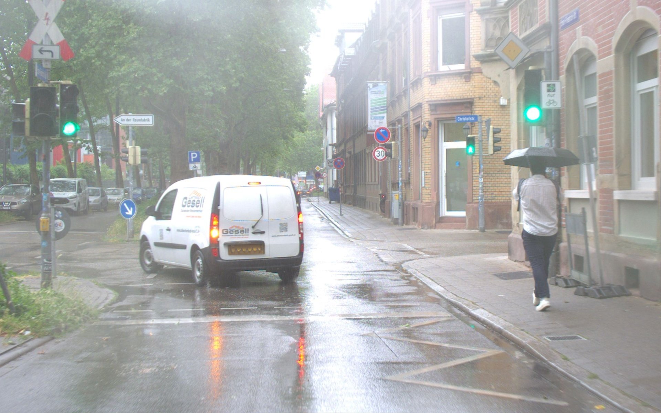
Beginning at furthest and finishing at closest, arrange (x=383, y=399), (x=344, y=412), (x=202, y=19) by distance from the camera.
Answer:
(x=202, y=19)
(x=383, y=399)
(x=344, y=412)

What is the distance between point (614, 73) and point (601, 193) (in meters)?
2.04

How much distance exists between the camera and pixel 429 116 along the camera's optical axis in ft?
126

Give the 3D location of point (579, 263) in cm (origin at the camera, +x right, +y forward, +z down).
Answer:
(348, 1633, 84)

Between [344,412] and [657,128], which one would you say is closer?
[344,412]

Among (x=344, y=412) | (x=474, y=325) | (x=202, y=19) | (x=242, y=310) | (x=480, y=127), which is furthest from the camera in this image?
(x=202, y=19)

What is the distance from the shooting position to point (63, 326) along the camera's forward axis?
13.1 metres

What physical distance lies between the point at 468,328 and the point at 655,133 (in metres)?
3.95

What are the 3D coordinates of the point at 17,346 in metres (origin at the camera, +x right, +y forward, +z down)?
(-3.06, 11.62, 1.41)

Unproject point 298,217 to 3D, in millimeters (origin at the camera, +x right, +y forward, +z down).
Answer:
(-479, 19192, 246)

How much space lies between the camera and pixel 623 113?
15374mm

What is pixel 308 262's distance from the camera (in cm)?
1920

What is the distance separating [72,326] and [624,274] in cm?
699

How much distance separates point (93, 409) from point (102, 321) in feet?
20.3

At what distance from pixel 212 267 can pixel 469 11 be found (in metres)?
19.6

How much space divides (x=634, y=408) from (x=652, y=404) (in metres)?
0.14

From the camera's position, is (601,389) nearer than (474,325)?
Yes

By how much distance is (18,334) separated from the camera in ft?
40.5

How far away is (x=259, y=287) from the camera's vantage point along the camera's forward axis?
741 inches

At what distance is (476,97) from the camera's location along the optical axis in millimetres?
35829

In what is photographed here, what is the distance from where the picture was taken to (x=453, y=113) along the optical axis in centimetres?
3658

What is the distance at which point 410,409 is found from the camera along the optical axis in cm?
827
